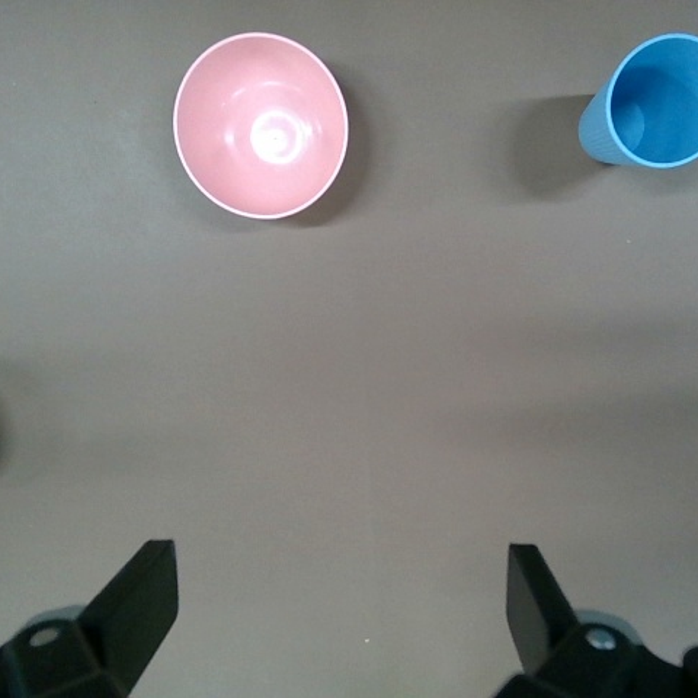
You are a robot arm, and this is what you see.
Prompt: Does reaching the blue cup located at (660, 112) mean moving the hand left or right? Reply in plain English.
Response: Right, no doubt.

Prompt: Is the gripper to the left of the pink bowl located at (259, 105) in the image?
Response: No.

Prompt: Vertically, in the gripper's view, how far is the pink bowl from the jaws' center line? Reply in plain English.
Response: Move 22.7 cm up.

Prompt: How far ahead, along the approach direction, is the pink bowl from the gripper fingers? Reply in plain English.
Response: Roughly 32.9 cm ahead of the tips.

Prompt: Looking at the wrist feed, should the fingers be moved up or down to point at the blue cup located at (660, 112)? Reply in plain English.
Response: The gripper should go up.

